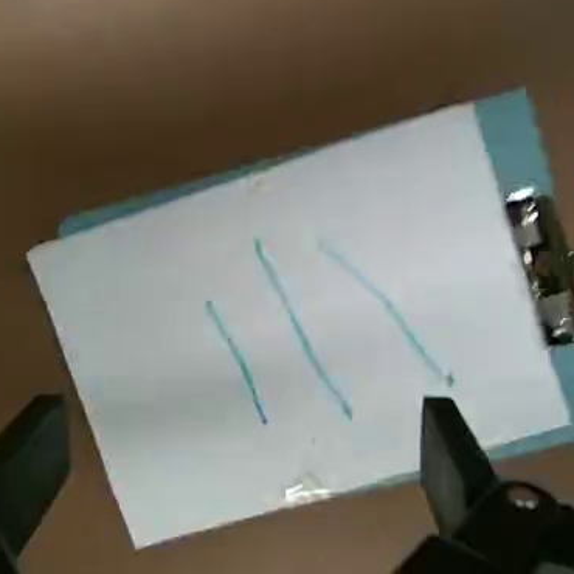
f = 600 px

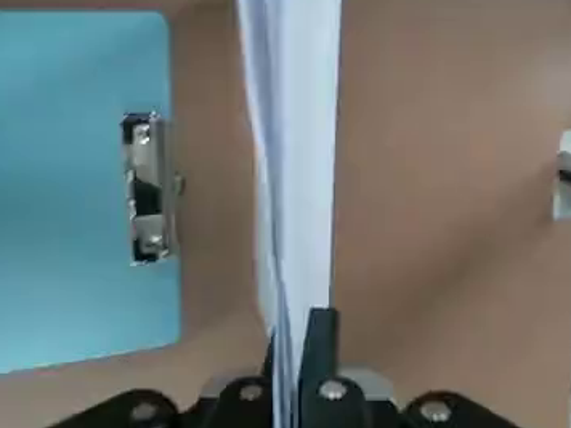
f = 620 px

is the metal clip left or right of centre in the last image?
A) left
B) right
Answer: A
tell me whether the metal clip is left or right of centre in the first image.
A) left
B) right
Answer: B
